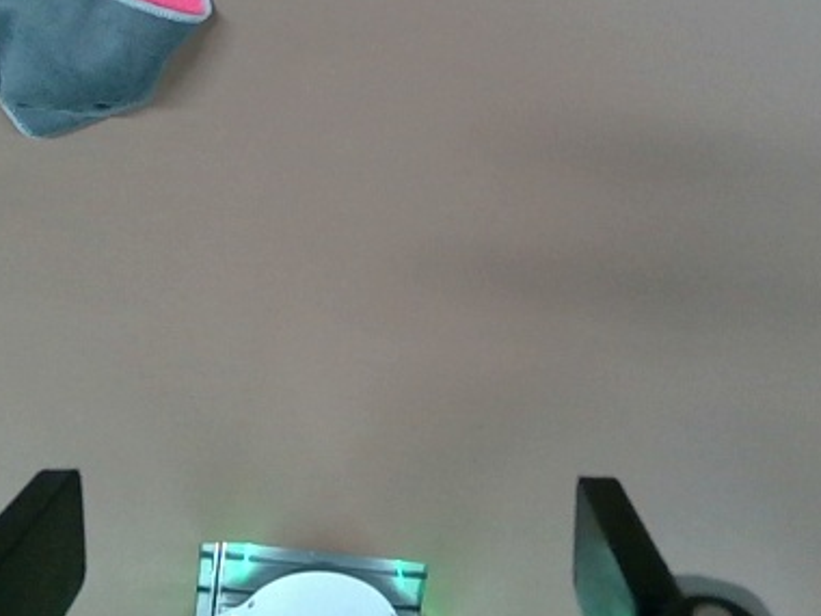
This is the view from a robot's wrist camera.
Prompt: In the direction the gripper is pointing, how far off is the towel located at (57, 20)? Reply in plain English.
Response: Along the gripper's pointing direction, the towel located at (57, 20) lies ahead of the fingertips by 38.3 cm.

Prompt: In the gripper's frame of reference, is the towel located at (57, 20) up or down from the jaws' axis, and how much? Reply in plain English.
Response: To line the gripper up with the towel located at (57, 20) in its own frame, it must move 12.2 cm up.

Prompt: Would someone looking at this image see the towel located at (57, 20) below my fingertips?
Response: No.

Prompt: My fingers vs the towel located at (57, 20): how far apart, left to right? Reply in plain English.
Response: Seen from the wrist camera, the towel located at (57, 20) is offset from the fingertips by 19.8 cm to the left.

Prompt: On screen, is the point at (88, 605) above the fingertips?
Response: No.

